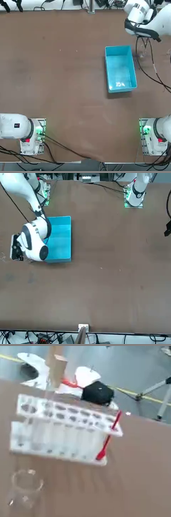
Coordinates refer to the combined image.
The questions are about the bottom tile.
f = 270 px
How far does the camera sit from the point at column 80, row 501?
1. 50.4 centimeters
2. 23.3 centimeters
1. 50.4 centimeters
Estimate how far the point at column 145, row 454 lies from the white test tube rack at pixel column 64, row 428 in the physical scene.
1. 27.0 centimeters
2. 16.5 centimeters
1. 27.0 centimeters
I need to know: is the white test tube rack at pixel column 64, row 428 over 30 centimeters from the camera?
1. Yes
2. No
1. Yes
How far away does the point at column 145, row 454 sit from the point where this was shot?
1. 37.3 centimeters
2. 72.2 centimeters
2. 72.2 centimeters
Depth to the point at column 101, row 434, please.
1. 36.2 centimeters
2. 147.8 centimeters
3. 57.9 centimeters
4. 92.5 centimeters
3. 57.9 centimeters
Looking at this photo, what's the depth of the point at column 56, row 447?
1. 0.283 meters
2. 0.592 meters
2. 0.592 meters
